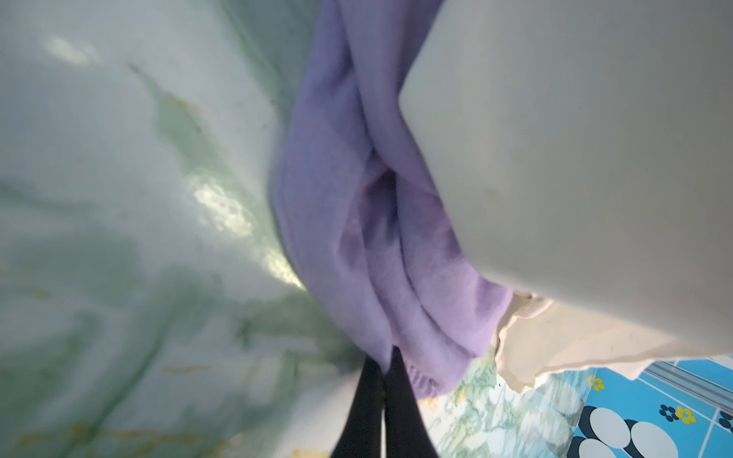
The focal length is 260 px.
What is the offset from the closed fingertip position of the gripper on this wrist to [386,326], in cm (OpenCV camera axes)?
(0.3, -1.6, -0.9)

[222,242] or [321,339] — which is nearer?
[222,242]

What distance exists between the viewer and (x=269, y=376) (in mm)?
74

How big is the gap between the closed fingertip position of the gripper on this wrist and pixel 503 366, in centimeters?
13.5

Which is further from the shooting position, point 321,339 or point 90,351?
point 321,339

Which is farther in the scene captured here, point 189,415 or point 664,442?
point 664,442

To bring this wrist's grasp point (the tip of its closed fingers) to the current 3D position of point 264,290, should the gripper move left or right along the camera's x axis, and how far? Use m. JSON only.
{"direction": "left", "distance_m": 0.030}

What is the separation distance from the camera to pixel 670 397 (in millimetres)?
653

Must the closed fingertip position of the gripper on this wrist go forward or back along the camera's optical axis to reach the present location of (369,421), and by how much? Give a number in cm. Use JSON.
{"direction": "back", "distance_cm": 3.2}

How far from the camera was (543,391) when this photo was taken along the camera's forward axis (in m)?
0.32

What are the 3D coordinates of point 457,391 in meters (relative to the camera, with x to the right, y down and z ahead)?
(0.047, 0.103, 0.158)

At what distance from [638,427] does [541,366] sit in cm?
84.2

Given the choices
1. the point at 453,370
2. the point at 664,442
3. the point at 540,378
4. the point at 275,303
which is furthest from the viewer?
the point at 664,442

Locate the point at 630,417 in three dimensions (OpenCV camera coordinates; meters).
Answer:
(0.640, 0.494, 0.661)

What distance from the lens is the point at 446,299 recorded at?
0.09 metres

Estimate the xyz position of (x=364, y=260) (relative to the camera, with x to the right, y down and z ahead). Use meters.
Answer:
(-0.005, 0.013, 0.077)

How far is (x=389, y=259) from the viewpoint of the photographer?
0.08m

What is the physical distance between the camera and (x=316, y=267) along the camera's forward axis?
0.07 meters

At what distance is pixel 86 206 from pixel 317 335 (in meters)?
0.06

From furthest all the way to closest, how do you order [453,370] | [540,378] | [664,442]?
[664,442], [540,378], [453,370]

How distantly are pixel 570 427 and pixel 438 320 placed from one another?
0.73m

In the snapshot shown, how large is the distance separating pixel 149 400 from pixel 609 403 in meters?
1.02

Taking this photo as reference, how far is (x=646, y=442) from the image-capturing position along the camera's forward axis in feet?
2.04

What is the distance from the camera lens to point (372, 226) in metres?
0.08

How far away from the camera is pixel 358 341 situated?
0.273ft
